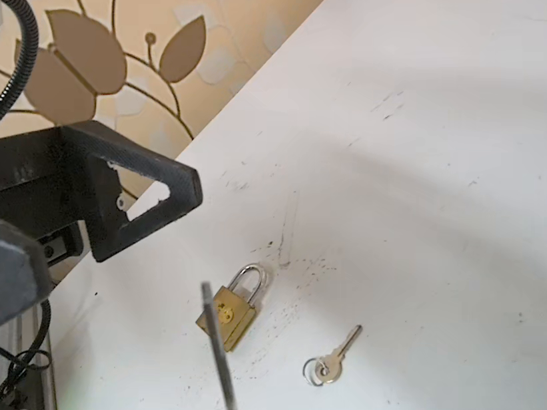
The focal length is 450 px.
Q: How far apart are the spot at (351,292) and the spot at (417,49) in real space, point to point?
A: 10.9 inches.
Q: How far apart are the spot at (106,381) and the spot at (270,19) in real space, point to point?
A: 23.3 inches.
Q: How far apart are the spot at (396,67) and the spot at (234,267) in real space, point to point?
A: 10.3 inches.
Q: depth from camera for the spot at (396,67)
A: 19.2 inches.
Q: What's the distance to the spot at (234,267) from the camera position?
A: 17.0 inches.
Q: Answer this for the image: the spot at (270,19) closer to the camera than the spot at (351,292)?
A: No.
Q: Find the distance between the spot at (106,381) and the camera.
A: 17.1 inches.
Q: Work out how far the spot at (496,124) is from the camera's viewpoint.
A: 14.2 inches.
